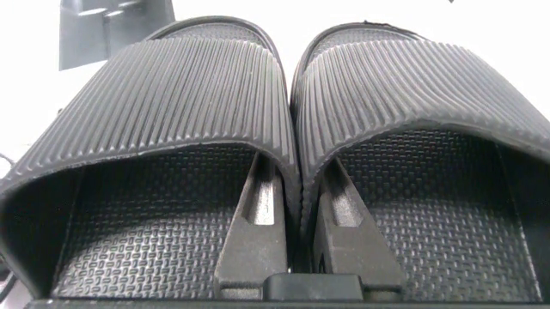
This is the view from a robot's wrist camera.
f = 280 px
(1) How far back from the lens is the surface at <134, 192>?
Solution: ~12.2 cm.
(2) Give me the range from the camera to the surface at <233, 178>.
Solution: ~11.6 cm.
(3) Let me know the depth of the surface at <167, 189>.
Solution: ~12.2 cm.
